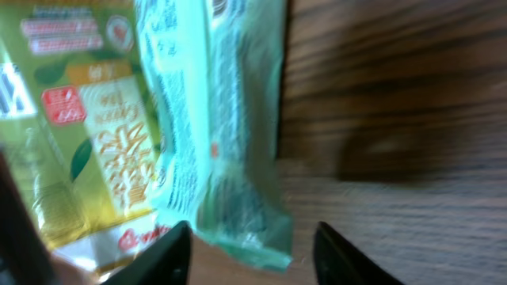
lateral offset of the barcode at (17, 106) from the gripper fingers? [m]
0.093 meters to the left
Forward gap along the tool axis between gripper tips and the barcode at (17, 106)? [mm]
25 millimeters
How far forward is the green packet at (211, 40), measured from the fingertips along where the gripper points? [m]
0.020 meters
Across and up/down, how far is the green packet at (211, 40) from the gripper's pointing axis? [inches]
0.5 inches to the left and 2.6 inches up
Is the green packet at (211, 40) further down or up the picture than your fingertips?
up
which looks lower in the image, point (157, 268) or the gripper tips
point (157, 268)
